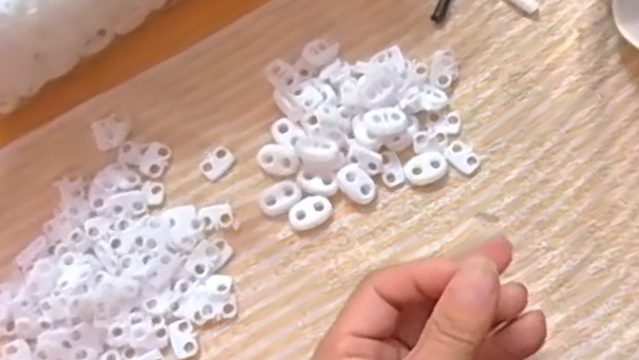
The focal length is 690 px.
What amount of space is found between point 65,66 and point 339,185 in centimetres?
16.0

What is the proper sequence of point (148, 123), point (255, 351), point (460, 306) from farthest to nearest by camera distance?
point (148, 123)
point (255, 351)
point (460, 306)

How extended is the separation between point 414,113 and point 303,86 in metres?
0.06

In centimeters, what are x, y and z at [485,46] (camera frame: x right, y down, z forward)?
(9.2, -7.4, 37.7)

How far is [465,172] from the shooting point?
356 millimetres

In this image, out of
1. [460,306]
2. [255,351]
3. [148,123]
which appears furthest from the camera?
[148,123]

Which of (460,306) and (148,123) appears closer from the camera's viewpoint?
(460,306)

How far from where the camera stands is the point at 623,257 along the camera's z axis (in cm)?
33.6

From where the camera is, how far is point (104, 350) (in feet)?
1.11

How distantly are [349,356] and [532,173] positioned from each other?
5.83 inches

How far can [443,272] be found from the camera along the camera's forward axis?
0.28 metres

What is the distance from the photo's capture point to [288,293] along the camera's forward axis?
34.6cm

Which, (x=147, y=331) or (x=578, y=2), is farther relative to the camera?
(x=578, y=2)

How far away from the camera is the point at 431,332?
0.26 meters

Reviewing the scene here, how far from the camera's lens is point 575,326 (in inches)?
13.02

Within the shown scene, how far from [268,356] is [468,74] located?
18.3 centimetres

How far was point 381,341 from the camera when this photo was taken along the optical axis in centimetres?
28.5

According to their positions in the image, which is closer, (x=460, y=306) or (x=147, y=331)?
(x=460, y=306)

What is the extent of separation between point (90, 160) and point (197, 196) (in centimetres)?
6.2

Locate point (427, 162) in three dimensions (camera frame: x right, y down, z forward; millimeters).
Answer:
(57, -9, 357)

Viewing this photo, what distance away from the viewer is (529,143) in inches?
14.10

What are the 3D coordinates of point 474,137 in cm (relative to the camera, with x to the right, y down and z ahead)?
(8.3, -2.3, 36.4)

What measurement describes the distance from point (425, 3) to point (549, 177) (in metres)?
0.12
